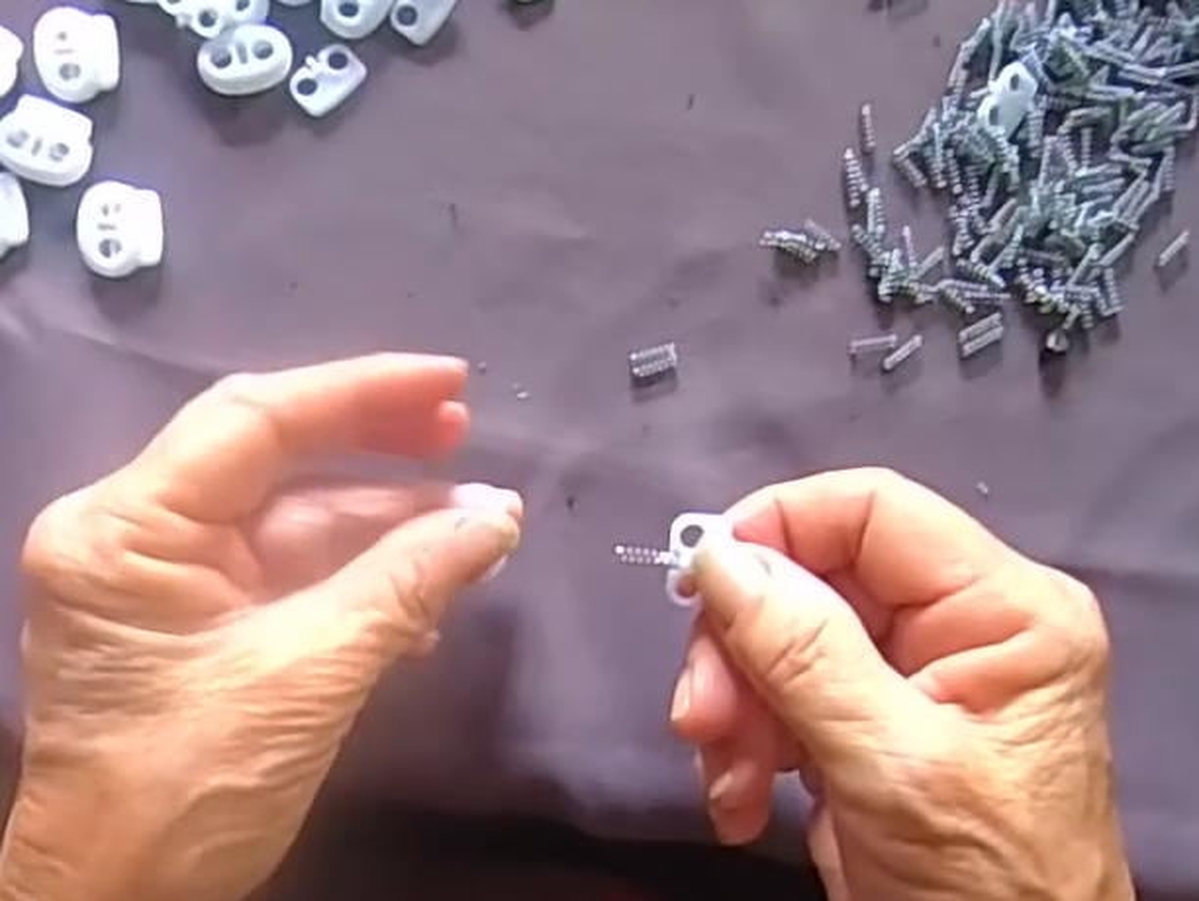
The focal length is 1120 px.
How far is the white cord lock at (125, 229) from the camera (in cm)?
27.2
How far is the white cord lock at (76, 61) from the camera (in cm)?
27.4
